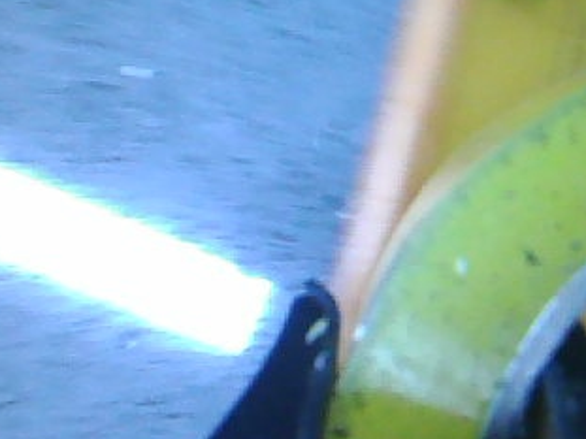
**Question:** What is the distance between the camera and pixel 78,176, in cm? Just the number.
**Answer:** 27.0

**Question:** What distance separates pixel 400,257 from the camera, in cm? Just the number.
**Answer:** 8.2

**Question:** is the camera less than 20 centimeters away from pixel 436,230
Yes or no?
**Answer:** yes

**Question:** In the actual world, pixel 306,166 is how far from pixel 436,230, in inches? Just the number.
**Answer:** 7.2

